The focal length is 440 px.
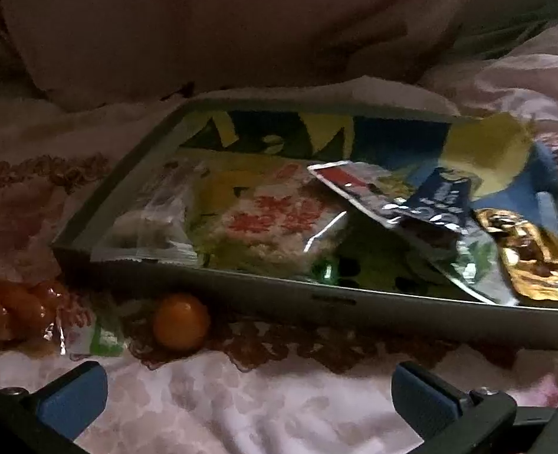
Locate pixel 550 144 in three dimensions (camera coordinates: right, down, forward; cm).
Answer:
(26.4, -8.3, 36.6)

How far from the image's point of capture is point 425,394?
0.350ft

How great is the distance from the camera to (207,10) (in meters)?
0.62

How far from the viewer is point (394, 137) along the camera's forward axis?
41.6 cm

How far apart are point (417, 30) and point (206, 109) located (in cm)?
32.9

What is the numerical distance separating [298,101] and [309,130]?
0.03 metres

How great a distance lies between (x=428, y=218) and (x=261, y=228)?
0.330 ft

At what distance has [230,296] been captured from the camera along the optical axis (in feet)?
0.80

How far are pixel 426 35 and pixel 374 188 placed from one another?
40.1 centimetres

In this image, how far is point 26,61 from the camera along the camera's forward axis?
0.55 metres

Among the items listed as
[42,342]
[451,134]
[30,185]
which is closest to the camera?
[42,342]

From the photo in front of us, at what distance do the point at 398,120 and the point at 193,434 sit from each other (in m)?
0.35

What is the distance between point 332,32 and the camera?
64.1cm

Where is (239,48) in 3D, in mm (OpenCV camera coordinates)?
(-59, -285, 662)

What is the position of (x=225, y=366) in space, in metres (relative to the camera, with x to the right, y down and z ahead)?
(-0.028, 0.073, 0.223)

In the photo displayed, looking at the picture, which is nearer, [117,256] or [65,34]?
[117,256]

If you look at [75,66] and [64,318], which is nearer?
[64,318]

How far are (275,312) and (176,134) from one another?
258mm

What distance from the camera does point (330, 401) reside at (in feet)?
0.67

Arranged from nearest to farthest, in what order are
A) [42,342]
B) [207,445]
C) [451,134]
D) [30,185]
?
[207,445], [42,342], [30,185], [451,134]

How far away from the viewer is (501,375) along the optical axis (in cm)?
21.2

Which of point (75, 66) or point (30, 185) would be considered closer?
point (30, 185)

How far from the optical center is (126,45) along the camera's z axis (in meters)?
0.62
